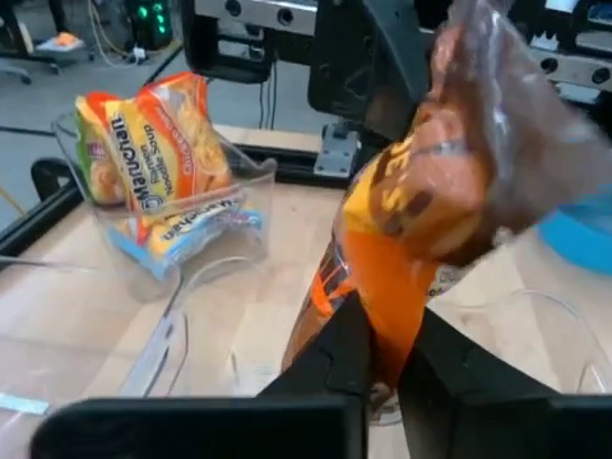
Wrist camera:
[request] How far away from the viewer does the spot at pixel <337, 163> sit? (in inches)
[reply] roughly 23.1 in
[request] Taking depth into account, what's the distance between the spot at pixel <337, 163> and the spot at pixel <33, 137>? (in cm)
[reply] roughly 279.7 cm
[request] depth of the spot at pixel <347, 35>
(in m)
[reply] roughly 0.140 m
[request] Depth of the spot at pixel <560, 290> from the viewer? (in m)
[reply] roughly 0.416 m
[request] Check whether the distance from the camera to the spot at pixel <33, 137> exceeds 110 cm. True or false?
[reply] true
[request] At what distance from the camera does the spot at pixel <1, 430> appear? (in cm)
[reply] roughly 29.7 cm
